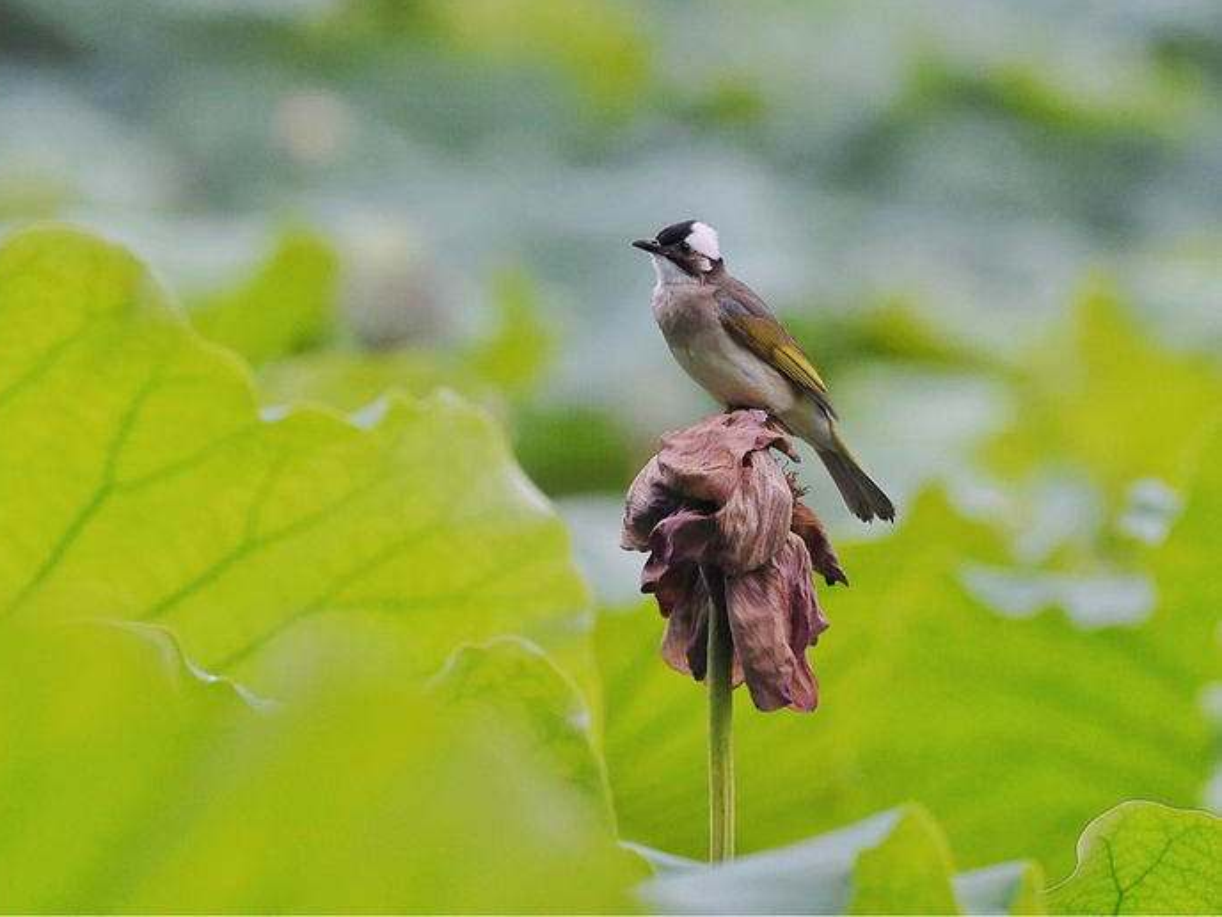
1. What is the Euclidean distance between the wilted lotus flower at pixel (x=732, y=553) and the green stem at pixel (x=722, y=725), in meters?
0.074 m
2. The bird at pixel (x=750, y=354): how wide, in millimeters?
54 mm
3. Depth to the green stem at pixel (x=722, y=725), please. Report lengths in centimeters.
106.3 cm
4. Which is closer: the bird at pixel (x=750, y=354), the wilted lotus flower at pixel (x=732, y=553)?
the wilted lotus flower
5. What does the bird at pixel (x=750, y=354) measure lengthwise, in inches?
7.7 in
